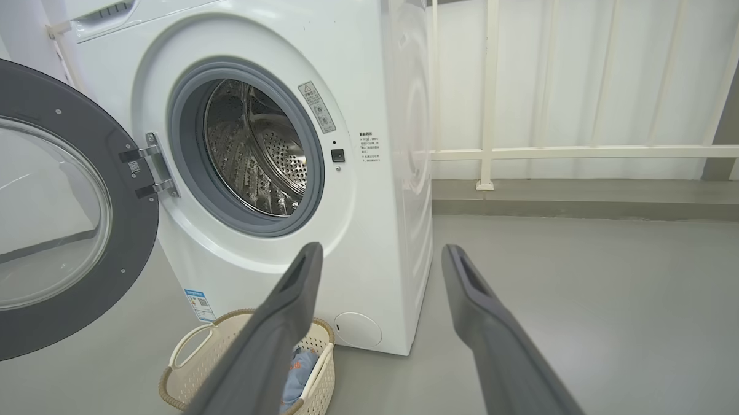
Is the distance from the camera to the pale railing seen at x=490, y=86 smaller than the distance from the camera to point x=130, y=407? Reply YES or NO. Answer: NO
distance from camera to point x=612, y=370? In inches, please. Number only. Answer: 22.5
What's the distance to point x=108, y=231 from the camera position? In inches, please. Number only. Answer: 21.1
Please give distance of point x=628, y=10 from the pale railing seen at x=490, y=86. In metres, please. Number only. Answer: 0.458
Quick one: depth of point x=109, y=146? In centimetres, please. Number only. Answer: 51.9
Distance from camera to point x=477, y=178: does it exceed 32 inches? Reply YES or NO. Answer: YES
